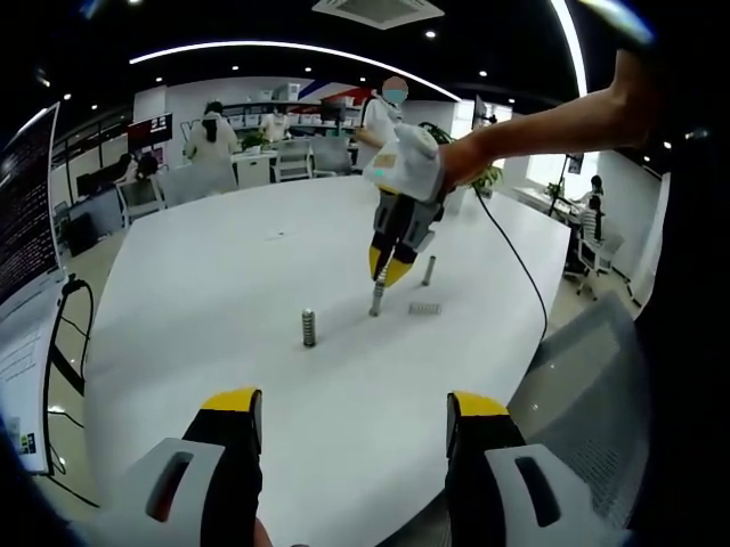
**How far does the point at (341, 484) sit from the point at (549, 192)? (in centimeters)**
443.5 centimeters

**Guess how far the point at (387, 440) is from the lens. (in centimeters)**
20.9 centimeters

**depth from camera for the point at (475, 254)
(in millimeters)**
589 millimeters

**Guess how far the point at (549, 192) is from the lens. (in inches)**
111.3 inches

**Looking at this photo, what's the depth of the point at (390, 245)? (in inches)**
12.5 inches

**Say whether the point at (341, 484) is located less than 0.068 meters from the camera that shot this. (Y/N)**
N

